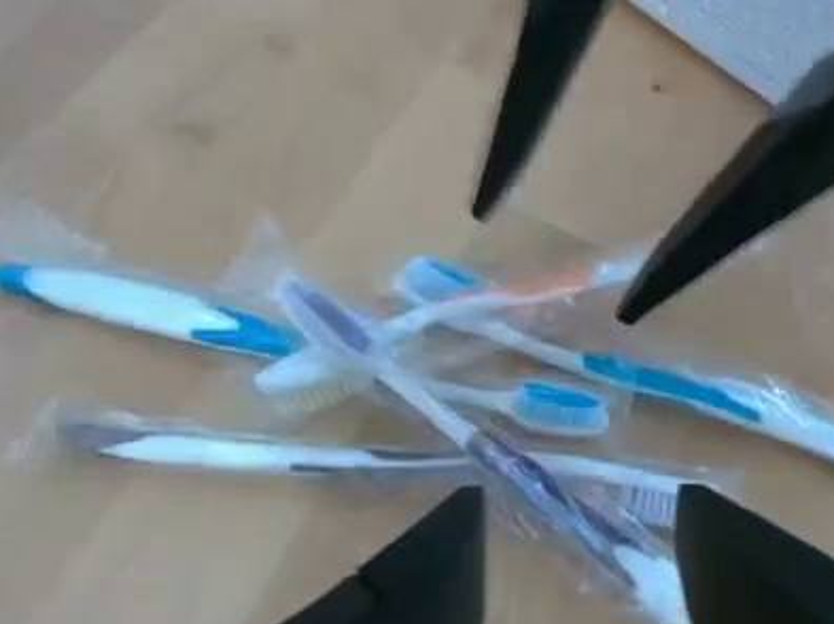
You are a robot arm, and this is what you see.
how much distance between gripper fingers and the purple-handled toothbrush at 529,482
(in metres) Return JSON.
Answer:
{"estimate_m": 0.098}
